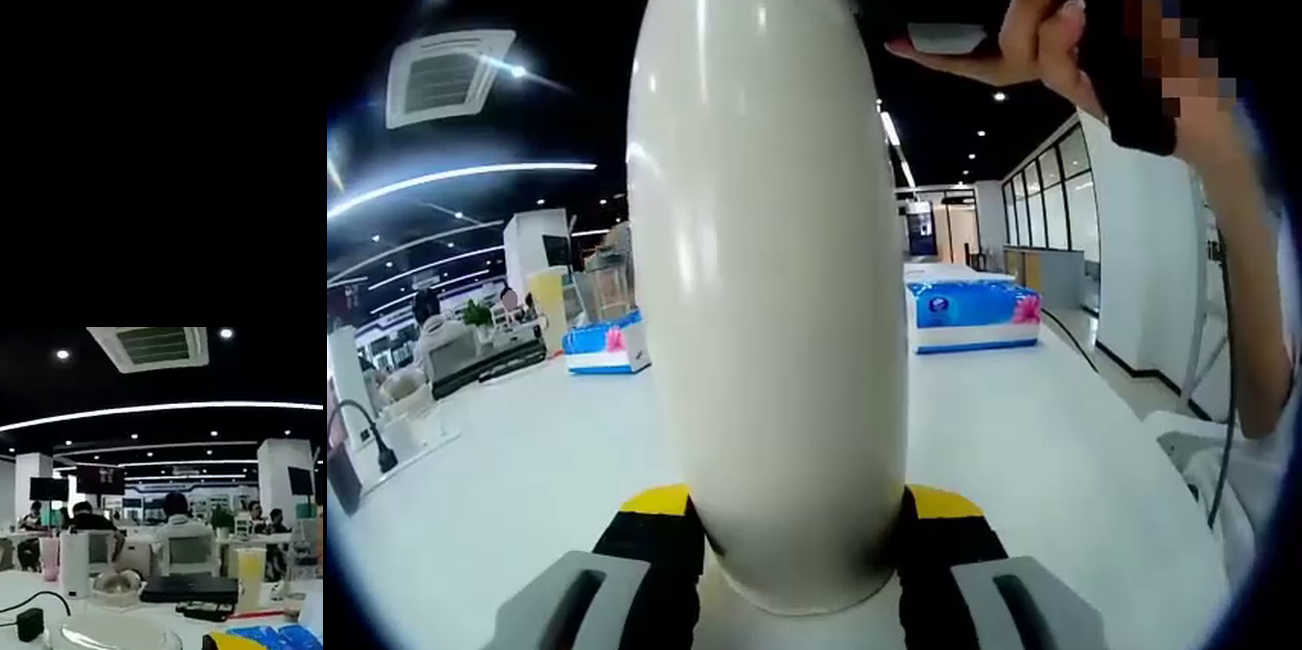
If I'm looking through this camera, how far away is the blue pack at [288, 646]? ~0.39 m.
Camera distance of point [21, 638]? ~0.47 m.
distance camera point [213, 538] ~2.33 m.
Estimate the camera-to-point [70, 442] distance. ~5.97 m.
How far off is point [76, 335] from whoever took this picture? ~2.64 m.
